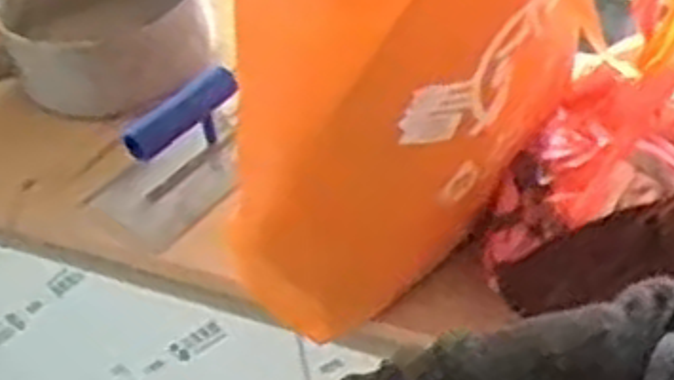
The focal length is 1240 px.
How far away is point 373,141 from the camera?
765 millimetres

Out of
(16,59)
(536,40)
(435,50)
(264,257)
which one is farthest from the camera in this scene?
(16,59)

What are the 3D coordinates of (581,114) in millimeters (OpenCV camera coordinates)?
(177, -54, 889)

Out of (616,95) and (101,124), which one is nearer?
(616,95)

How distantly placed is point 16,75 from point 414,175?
472mm

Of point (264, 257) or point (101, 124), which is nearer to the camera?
point (264, 257)

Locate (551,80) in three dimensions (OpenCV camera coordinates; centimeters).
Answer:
(14.9, -7.6, 85.1)

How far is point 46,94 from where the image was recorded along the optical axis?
112.3 centimetres

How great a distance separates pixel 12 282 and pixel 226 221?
27.4 centimetres

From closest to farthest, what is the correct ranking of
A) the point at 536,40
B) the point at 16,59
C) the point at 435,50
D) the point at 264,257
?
the point at 435,50 < the point at 536,40 < the point at 264,257 < the point at 16,59

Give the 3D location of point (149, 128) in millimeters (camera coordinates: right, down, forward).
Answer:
(-148, -49, 995)

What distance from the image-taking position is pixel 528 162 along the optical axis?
83.6 centimetres

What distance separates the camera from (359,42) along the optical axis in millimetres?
664

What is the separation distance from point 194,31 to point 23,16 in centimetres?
19.9

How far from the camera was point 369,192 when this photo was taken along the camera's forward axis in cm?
81.0

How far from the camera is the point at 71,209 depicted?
103.6 cm

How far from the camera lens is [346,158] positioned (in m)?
0.794

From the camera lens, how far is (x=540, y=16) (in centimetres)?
81.2

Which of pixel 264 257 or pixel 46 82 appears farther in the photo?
pixel 46 82

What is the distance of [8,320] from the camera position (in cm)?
117.4

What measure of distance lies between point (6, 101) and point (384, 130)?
493mm

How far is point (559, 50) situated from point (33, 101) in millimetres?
496

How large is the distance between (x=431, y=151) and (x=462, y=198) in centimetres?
5.7
